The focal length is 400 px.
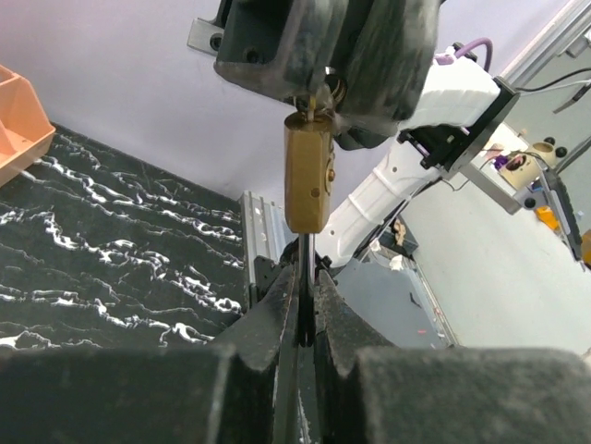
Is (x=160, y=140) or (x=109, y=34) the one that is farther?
(x=160, y=140)

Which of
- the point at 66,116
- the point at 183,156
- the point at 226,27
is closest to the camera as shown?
the point at 226,27

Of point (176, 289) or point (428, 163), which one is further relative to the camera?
point (176, 289)

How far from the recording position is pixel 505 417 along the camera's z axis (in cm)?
2.9

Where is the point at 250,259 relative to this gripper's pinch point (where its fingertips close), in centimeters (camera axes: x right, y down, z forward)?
(-8.2, 4.7, 55.8)

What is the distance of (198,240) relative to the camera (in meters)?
0.663

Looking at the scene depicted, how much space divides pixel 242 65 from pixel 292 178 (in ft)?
0.109

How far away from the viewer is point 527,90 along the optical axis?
655 mm

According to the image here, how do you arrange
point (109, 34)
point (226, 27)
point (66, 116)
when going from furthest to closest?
point (66, 116) > point (109, 34) > point (226, 27)

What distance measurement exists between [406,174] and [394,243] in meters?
2.443

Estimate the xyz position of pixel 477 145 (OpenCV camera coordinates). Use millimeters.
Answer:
(215, -90, 460)

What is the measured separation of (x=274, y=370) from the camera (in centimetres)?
4.9

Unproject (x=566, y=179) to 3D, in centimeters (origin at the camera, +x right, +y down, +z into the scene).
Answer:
(173.2, -26.9, 245.9)

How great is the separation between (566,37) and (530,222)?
2029mm

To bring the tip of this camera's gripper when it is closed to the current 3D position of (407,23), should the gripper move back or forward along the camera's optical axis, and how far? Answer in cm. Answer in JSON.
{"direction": "back", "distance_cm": 8.5}

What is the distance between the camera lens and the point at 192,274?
603 millimetres

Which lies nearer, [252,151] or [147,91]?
[147,91]

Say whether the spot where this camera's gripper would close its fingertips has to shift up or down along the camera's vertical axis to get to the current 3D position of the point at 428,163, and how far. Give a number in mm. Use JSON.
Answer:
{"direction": "up", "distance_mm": 90}

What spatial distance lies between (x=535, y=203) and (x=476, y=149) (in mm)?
498

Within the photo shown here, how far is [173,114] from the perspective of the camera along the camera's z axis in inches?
28.30

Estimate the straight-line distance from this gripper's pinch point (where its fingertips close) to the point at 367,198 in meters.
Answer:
0.385

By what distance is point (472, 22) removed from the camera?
688mm

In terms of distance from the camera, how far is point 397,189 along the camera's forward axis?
0.503m

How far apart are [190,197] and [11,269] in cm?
32.8

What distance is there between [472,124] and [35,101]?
22.47 inches

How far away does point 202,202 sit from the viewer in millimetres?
750

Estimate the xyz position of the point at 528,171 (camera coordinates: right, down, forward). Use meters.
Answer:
(1.608, -0.347, 2.672)
